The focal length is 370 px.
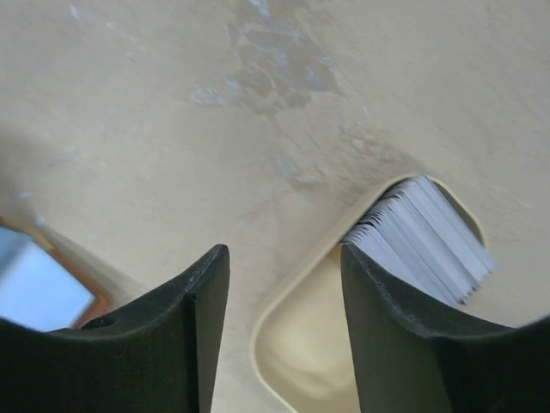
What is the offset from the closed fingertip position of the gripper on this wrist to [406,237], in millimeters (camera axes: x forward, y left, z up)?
(95, -83, -3)

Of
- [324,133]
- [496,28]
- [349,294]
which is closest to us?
[349,294]

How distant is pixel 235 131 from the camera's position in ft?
0.960

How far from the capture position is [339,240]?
0.263 meters

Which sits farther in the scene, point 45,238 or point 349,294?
point 45,238

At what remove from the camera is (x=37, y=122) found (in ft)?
0.906

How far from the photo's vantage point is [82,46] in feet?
0.924

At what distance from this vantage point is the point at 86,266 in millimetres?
276

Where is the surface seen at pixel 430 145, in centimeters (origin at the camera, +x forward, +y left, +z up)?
(31.1, -13.2, 5.1)

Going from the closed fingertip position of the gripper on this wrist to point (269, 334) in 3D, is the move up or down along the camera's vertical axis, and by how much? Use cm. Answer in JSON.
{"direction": "down", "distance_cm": 8.2}

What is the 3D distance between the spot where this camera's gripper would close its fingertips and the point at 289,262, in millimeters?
147

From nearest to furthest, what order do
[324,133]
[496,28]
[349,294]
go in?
[349,294] < [324,133] < [496,28]

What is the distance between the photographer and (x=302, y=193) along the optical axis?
0.297 m

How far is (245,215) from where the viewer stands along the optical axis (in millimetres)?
291

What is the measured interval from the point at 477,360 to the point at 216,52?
293 mm

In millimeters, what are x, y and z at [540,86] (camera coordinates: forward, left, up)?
(326, -239, 108)

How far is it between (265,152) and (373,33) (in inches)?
5.35

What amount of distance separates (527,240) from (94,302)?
1.173 feet

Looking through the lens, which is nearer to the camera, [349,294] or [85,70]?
[349,294]

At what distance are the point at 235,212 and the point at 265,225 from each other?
0.026 metres

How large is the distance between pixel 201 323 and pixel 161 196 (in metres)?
0.201

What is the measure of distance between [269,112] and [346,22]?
10.0cm

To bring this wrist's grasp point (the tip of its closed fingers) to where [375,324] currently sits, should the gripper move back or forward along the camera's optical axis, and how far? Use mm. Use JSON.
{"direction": "back", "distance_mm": 63}

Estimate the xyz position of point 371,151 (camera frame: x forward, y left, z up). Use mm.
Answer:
(305, -80, 45)

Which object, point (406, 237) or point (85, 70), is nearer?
point (406, 237)

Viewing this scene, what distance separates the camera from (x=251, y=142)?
29.4 centimetres

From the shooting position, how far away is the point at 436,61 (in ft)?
1.032
